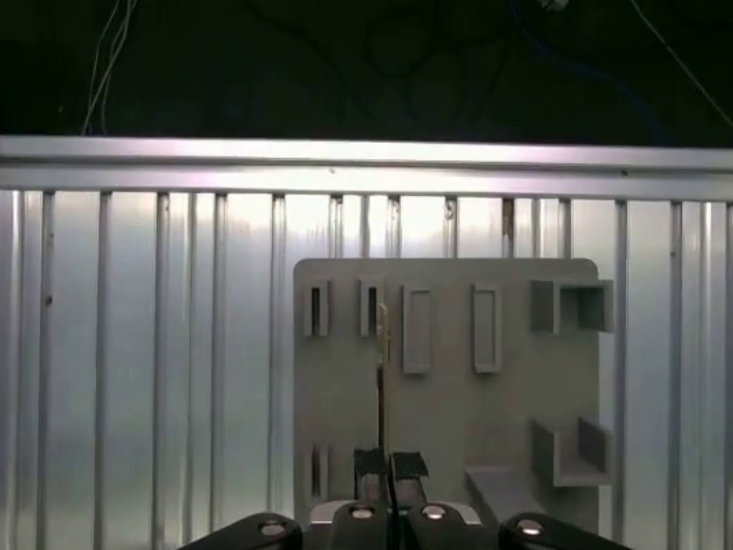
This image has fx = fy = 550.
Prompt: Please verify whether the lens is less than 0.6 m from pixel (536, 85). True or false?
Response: False

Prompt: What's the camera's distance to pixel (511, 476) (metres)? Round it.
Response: 0.36 m

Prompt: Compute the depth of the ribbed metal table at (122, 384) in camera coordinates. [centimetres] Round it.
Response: 37 cm

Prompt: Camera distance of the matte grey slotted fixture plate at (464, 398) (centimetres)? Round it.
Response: 37 cm

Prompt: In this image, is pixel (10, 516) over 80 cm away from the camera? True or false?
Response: False

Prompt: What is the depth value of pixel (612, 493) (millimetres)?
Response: 383 mm

